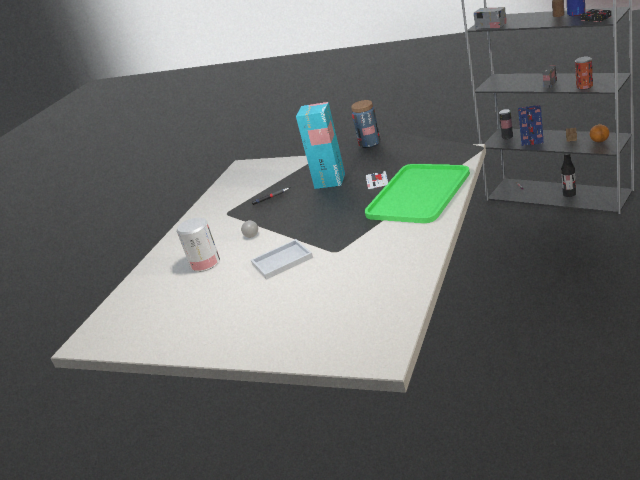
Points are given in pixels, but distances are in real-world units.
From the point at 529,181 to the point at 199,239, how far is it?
2.379 meters

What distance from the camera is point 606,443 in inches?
84.52

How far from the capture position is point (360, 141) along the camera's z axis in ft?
6.856

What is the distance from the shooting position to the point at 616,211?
319.3cm

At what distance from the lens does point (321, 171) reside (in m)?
1.907

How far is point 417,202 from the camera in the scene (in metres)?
1.738

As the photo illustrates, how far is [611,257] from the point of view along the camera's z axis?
9.599 feet

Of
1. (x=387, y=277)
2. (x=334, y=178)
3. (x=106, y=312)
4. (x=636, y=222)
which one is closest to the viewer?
(x=387, y=277)

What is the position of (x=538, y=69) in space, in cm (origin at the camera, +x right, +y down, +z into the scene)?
(150.1, -117.1, 493.6)

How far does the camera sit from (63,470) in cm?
258.0

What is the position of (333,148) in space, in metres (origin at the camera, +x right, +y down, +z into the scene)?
(0.035, -0.239, 1.877)

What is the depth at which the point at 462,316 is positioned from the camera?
281.7 cm

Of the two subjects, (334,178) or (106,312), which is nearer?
(106,312)

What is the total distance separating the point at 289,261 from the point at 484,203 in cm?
210.1

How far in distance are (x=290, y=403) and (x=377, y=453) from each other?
0.427 m

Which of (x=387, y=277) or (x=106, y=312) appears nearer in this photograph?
(x=387, y=277)

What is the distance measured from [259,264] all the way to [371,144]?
61.3 cm
